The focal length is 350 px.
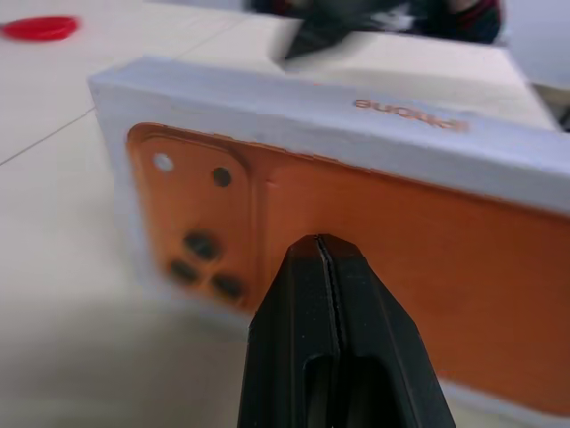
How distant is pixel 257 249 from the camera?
4.52 inches

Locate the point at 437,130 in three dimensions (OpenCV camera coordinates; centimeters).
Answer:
(3.9, -2.2, 8.8)

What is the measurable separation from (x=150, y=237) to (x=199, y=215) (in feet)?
0.09

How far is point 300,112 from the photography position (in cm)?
9.1

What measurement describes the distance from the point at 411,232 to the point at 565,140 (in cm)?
4.6

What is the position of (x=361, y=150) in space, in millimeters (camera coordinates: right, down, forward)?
(19, -16, 87)

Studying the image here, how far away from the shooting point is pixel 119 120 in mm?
108

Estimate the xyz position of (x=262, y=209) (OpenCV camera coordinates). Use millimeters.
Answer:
(-7, -2, 106)

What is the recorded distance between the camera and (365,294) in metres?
0.07

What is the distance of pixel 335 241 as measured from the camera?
0.09 m

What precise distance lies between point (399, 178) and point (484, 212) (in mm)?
22

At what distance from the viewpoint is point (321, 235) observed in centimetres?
9.5

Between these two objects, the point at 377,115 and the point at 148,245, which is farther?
the point at 148,245

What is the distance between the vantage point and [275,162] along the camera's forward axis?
97 millimetres

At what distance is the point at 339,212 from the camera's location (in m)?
0.10

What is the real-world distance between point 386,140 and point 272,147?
0.098 ft

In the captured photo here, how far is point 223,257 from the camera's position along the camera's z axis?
123 millimetres

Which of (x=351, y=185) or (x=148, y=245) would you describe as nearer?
(x=351, y=185)

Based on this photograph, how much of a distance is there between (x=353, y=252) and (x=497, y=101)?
1.288 feet

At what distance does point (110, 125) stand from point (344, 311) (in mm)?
93
